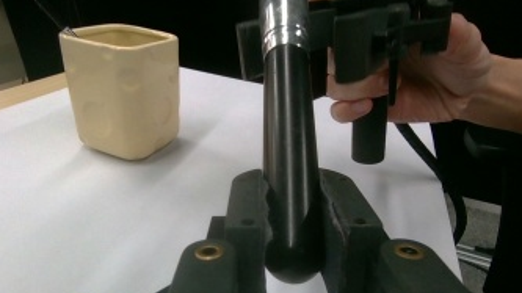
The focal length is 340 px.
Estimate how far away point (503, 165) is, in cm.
37.8
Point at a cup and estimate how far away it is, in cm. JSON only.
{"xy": [119, 55], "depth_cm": 26.9}
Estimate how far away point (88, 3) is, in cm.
121.0
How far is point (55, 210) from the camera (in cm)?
25.9
